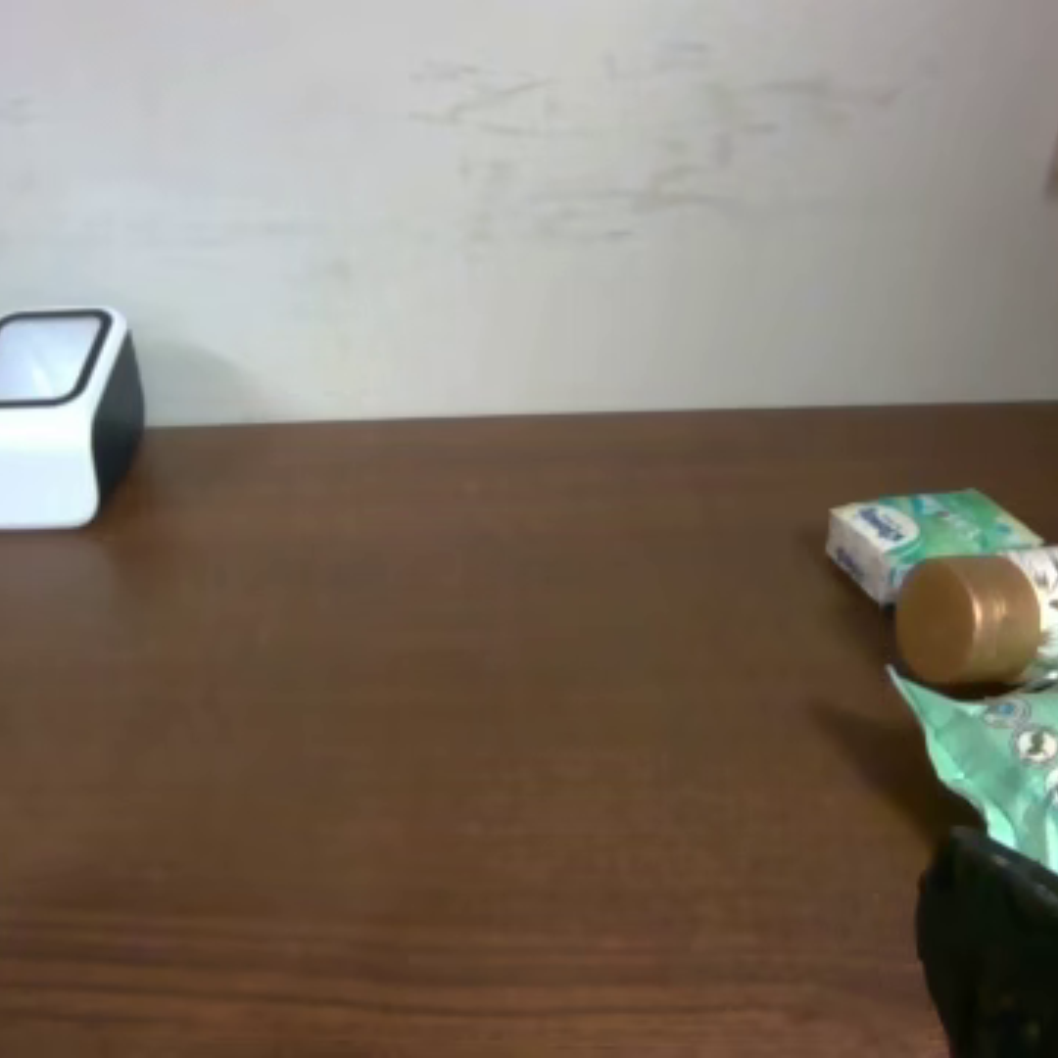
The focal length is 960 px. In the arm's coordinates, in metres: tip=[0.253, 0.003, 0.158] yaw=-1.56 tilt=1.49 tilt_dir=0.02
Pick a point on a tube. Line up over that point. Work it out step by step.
Tube: pixel (1000, 612)
Where the gripper would land: below the image
Offset right in the image ≈ 0.187 m
Offset up in the image ≈ 0.215 m
Image right, in the arm's axes = (cos(yaw), sin(yaw)) = (cos(-1.56), sin(-1.56)) = (0.011, -1.000)
Image up, in the arm's axes = (-sin(yaw), cos(yaw)) = (1.000, 0.011)
Move = offset right * image right + offset up * image up = 0.187 * (0.011, -1.000) + 0.215 * (1.000, 0.011) = (0.217, -0.185) m
Target = tip + move = (0.253, 0.003) + (0.217, -0.185) = (0.470, -0.182) m
Distance to move = sqrt(0.217^2 + (-0.185)^2) = 0.285 m
Lined up before the move (within 0.02 m)? 0.285 >= 0.02, so no
